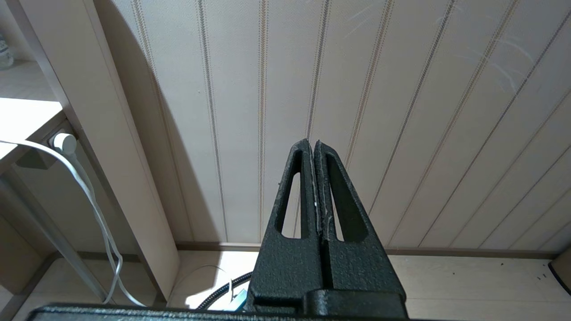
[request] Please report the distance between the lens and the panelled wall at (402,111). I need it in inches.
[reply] 26.0 inches.
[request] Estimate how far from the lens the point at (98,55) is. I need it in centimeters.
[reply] 55.1 centimeters.
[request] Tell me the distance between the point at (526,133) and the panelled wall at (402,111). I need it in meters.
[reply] 0.288 meters.
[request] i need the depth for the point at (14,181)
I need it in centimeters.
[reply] 39.5 centimeters.
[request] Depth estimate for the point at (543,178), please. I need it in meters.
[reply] 0.734 meters.
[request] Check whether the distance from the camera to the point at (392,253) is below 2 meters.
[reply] Yep.
